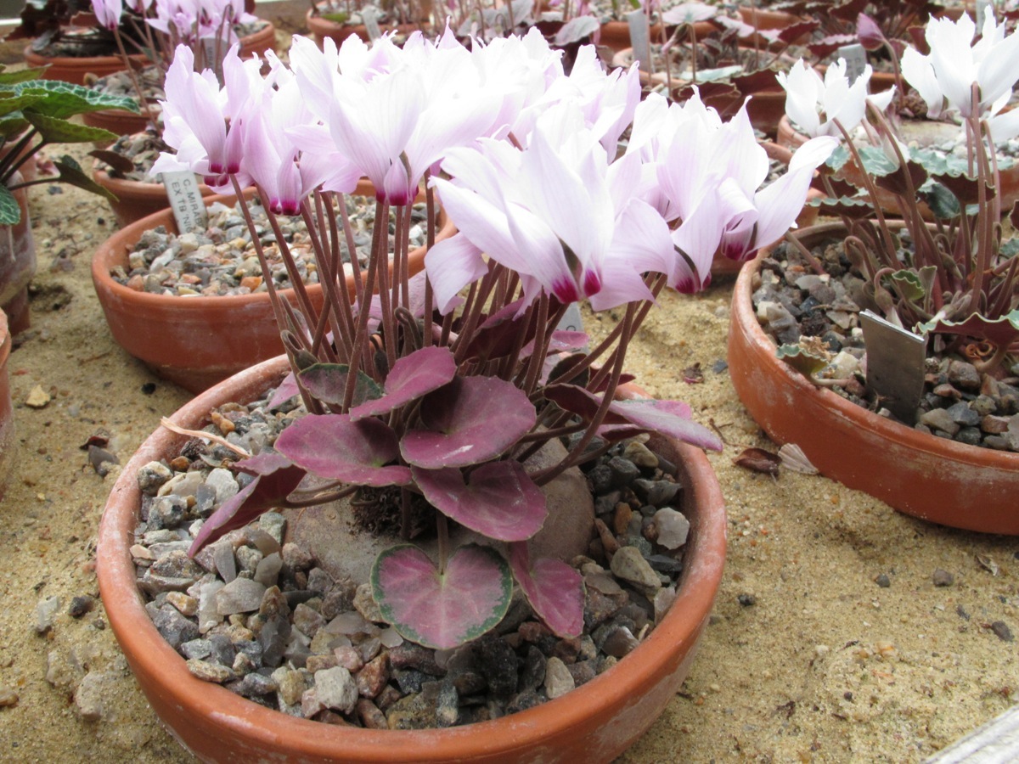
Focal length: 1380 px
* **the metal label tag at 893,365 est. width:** 2.6 centimeters
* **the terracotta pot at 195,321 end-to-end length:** 15.6 centimeters
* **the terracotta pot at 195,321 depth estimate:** 65.9 centimeters
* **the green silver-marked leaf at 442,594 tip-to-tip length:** 4.1 centimeters
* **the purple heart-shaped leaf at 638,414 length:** 5.9 centimeters
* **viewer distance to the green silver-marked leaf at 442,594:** 41.3 centimeters
